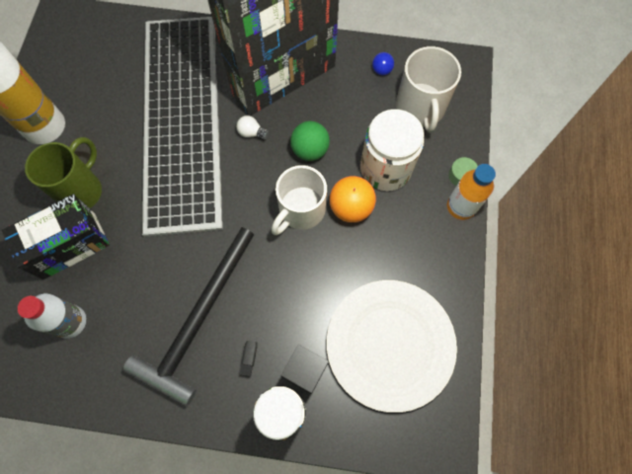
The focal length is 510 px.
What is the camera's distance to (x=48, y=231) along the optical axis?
770 millimetres

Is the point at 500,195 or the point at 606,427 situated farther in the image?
the point at 500,195

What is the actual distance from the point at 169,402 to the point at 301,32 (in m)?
0.609

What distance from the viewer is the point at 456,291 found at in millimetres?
823

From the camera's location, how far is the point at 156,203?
0.852m

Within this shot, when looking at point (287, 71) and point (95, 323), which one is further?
point (287, 71)

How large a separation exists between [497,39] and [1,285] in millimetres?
1737

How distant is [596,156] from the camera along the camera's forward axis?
102.8cm

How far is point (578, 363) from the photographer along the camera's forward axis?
3.251ft

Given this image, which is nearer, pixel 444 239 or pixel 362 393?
pixel 362 393

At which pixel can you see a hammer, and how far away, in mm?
(189,330), 777 mm

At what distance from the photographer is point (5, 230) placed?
2.528 ft

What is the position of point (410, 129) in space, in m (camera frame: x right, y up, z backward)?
(0.143, 0.163, -0.778)

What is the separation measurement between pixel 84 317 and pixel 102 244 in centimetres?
11.9

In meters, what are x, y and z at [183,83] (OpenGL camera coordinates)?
(-0.241, 0.279, -0.929)

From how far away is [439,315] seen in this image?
797 millimetres

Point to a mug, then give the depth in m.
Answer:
[58,165], 0.845 m

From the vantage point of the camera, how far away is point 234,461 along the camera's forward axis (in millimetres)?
1390

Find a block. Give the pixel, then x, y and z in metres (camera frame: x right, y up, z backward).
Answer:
(304,368), at (-0.016, -0.189, -0.734)

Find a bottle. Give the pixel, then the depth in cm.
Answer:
[471, 192], 77.4 cm

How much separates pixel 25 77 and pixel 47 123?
97mm
